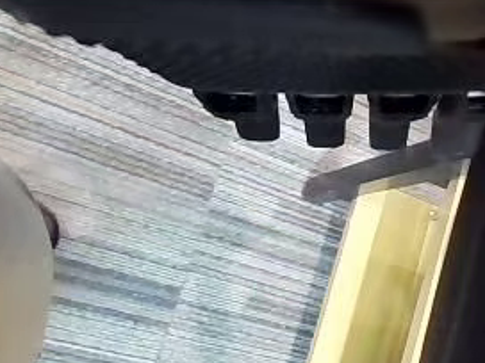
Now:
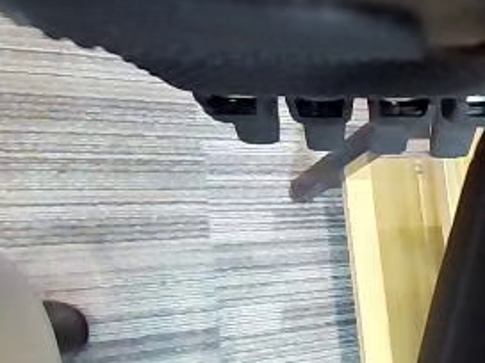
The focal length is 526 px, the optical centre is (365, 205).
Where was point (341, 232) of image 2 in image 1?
[335, 245]
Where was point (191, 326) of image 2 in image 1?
[155, 277]
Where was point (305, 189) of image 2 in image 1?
[319, 191]
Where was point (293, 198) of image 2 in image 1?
[304, 195]
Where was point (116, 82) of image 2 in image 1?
hidden
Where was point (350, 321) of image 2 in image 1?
[309, 333]
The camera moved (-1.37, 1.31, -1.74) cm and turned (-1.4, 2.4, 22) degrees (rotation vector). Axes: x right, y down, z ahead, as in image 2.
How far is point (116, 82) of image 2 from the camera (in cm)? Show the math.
In image 1: hidden, so can't triangulate
Estimated depth: about 54.6 cm
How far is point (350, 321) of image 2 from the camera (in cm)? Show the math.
In image 1: (309, 333)
Lens distortion: small
With the camera's turn undone = (309, 333) rotated by (1.4, -2.4, -22) degrees = (337, 336)
Parallax in y = 336 - 321 = 15 px
Pixels from centre = 336 - 205 = 131 px
Depth = (focal length * move down - pixels from centre * move ahead) / parallax = (526 * 1.31 - 131 * (-1.74)) / 15 = (689.06 - (-227.94)) / 15 = 917 / 15 = 61.1 cm
